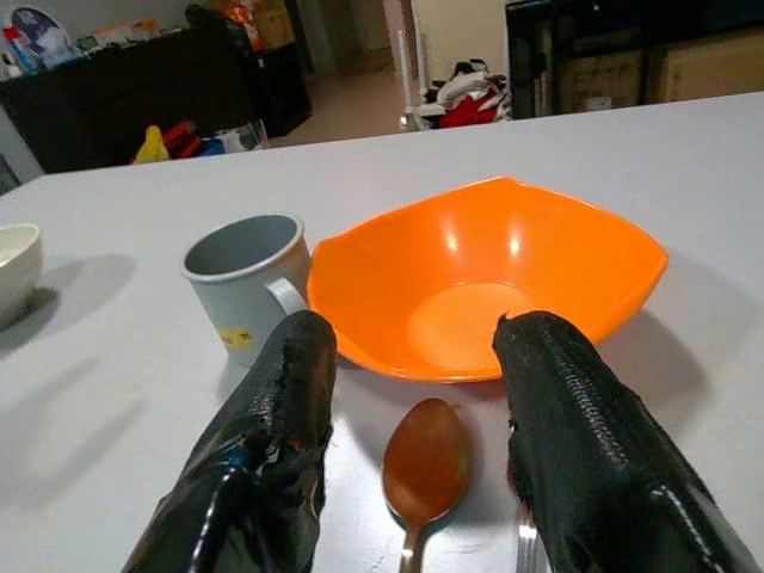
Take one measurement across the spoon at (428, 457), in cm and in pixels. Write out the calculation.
Real span ~ 6.7 cm
Endpoints: (428, 399), (428, 537)
Span in pixels = 537 - 399 = 138 px
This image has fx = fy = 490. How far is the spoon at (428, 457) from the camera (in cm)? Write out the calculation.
Distance from the camera = focal length * real span / span in pixels = 490 * 6.7 / 138 = 23.8 cm
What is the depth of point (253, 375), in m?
0.075
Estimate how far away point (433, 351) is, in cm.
30.0
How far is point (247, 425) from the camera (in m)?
0.065
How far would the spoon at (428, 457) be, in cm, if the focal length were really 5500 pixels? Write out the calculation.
Distance from the camera = focal length * real span / span in pixels = 5500 * 6.7 / 138 = 267.0 cm
